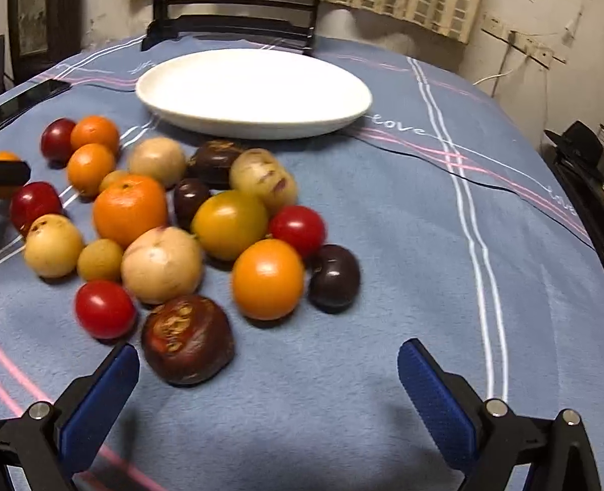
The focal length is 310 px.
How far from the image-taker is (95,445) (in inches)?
2.34

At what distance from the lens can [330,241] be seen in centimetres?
19.1

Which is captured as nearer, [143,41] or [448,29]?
[143,41]

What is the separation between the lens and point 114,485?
0.245 feet

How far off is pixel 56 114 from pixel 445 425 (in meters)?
0.45

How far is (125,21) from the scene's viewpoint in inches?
41.97

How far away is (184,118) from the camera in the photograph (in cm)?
22.2

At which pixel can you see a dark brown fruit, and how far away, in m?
(188, 339), 0.113 m

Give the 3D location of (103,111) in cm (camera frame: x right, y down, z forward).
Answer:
(-22.2, -15.7, 28.0)

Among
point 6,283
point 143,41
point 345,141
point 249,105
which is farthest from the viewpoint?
point 143,41

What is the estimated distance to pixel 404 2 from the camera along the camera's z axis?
32.82 inches

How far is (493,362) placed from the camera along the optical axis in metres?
0.15

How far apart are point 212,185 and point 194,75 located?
0.24 metres

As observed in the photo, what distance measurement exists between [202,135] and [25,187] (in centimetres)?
15.8

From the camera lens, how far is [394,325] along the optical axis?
0.16m

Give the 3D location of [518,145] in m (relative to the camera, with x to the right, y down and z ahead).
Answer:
(0.354, -0.162, 0.396)

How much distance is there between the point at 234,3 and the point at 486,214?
60.0cm

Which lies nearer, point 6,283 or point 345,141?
point 6,283
